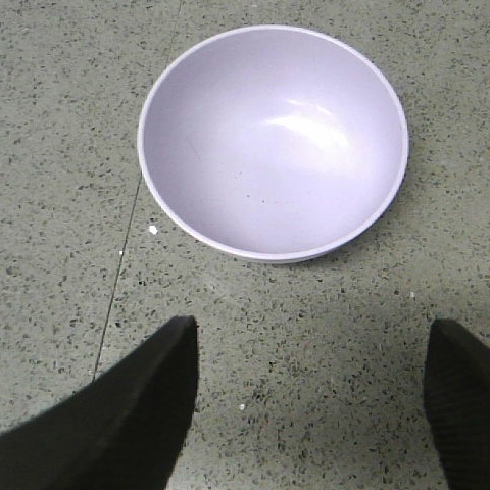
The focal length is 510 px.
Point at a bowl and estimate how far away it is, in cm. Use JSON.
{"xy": [274, 140], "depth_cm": 30.1}
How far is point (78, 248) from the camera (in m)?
0.281
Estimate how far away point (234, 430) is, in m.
0.252
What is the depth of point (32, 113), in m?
0.311
